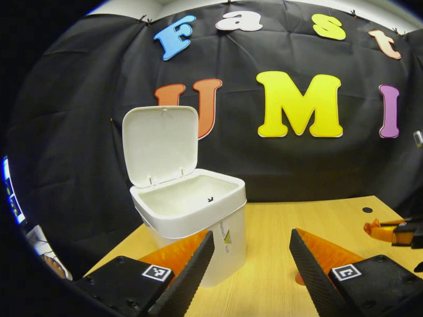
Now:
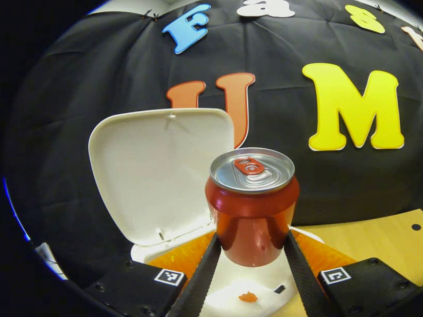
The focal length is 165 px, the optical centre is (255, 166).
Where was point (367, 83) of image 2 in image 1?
[309, 85]
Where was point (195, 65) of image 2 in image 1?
[178, 70]
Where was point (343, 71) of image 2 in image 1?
[289, 77]
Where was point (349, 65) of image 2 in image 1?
[296, 71]
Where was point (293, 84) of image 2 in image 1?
[250, 87]
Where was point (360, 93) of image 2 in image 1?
[302, 93]
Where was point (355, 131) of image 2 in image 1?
[296, 123]
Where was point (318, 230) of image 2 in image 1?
[272, 206]
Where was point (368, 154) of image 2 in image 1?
[309, 140]
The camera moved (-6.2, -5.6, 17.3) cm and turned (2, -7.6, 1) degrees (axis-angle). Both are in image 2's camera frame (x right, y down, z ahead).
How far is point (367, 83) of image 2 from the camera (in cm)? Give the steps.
Match in image 1: (309, 85)
Lens distortion: too large to triangulate
Depth by eye ≈ 36.8 cm
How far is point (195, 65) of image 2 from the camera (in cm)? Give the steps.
Match in image 1: (178, 70)
Lens distortion: too large to triangulate
Depth by eye ≈ 44.2 cm
